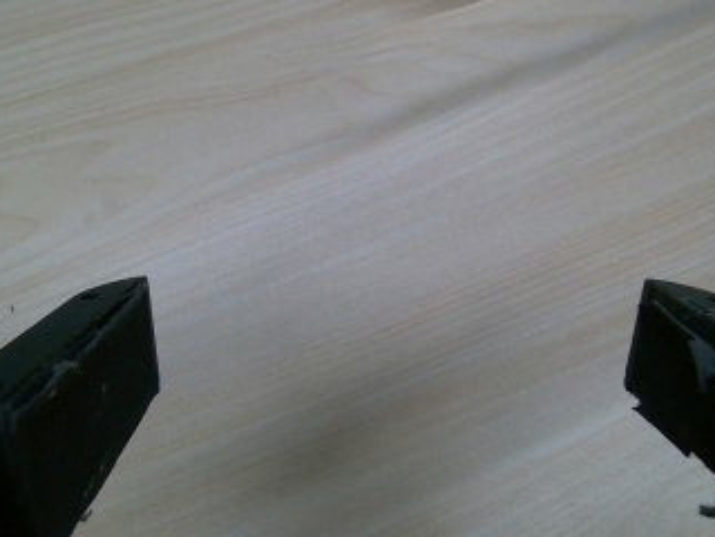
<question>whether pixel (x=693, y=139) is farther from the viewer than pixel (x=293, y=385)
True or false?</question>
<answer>True</answer>
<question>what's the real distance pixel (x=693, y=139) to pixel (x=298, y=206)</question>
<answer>That's roughly 14.9 cm.</answer>
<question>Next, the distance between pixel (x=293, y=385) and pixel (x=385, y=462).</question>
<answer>Best guess: 3.5 cm.</answer>
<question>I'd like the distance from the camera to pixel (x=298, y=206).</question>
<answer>16.8 cm, roughly.</answer>
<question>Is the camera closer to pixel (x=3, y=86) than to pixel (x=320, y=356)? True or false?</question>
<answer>False</answer>
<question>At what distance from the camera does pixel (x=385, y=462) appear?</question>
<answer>It's 14.3 cm away.</answer>
